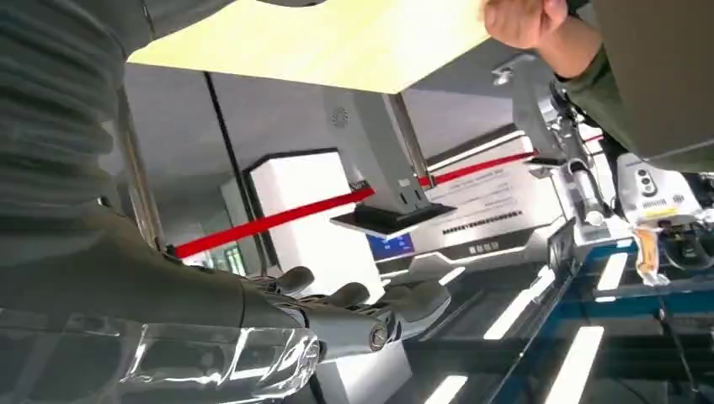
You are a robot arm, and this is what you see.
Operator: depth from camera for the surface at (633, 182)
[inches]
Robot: It's roughly 64.9 in from the lens.
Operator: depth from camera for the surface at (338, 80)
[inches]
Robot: It's roughly 22.7 in from the lens.
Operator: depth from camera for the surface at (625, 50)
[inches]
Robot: It's roughly 10.5 in from the lens.
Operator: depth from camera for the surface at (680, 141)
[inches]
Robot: It's roughly 9.6 in from the lens.
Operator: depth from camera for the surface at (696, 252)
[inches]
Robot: It's roughly 64.9 in from the lens.
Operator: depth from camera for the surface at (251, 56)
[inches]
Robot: It's roughly 16.6 in from the lens.
